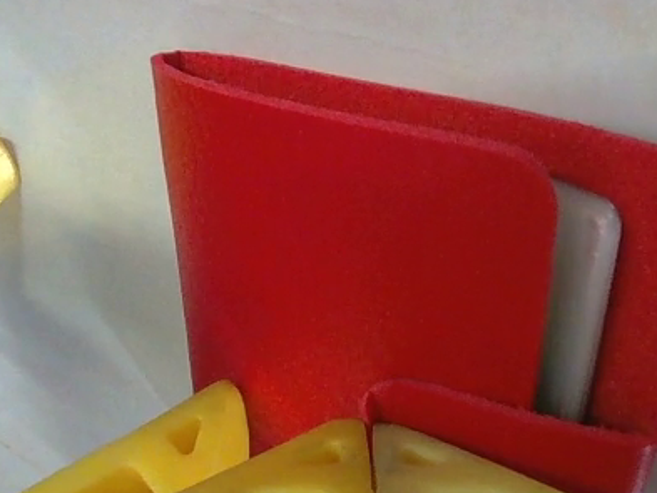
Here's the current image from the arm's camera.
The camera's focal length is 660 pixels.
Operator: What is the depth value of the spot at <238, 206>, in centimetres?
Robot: around 9.6 centimetres
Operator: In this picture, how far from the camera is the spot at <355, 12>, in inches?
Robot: around 3.3 inches
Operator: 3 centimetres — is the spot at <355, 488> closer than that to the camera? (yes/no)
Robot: no
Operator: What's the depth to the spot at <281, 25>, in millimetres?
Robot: around 93 millimetres
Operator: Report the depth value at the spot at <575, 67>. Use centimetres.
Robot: around 6.9 centimetres
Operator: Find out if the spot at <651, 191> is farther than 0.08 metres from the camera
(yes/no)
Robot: no
